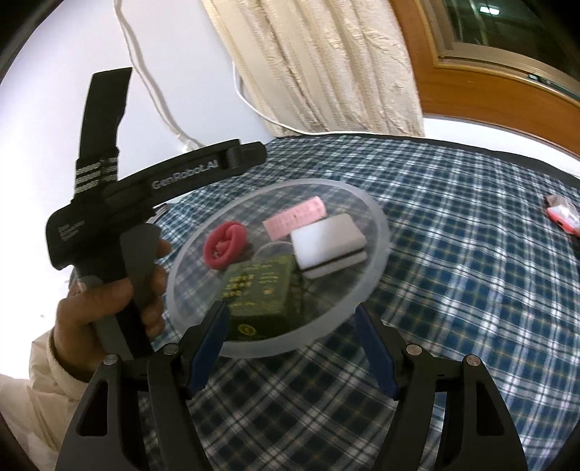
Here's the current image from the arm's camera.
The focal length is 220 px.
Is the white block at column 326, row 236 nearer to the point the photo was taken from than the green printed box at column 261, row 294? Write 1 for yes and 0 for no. 0
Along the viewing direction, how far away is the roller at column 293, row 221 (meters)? 0.241
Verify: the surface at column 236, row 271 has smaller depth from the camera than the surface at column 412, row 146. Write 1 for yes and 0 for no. 1
